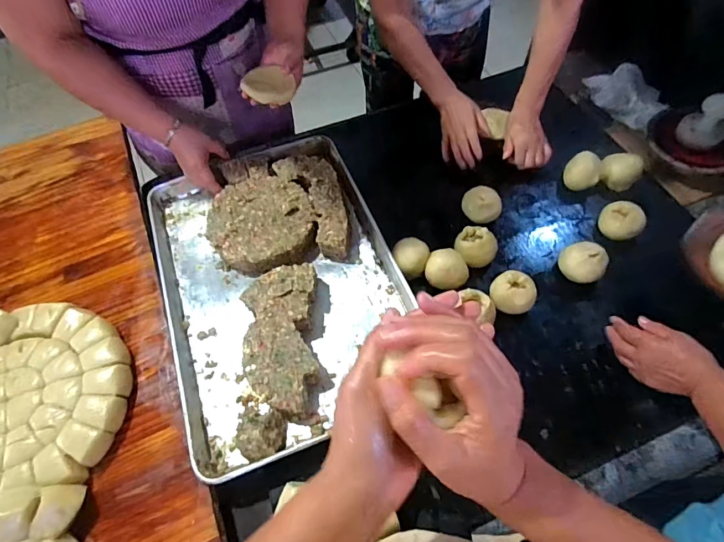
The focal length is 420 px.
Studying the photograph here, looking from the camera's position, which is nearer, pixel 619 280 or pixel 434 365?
pixel 434 365

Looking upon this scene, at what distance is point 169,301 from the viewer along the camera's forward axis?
29.52 inches

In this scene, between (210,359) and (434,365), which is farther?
(210,359)

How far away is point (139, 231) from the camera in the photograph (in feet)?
2.78

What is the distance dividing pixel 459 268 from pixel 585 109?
22.28 inches

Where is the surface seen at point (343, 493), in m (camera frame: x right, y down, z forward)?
(-0.011, 0.137, 0.260)

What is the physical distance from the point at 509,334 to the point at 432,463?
0.51 meters

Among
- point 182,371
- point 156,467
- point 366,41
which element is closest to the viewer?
point 156,467

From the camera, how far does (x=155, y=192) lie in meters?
0.89

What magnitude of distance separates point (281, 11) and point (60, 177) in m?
0.59

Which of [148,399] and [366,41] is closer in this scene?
[148,399]

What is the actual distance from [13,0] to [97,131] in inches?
13.27

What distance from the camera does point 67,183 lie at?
91.0 centimetres

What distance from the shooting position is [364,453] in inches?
10.37

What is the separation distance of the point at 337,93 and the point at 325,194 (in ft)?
4.33

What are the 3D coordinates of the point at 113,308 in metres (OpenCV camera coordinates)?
(-0.443, 0.068, 0.755)

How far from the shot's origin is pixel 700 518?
649 mm

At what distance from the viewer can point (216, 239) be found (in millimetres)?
794

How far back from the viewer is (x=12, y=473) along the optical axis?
0.59 metres

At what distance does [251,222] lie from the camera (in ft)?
2.67

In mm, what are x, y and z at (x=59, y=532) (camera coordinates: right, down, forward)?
(-396, 343, 554)

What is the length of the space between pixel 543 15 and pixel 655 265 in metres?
0.52

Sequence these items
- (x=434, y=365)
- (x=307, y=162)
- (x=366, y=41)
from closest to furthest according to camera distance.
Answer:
(x=434, y=365)
(x=307, y=162)
(x=366, y=41)
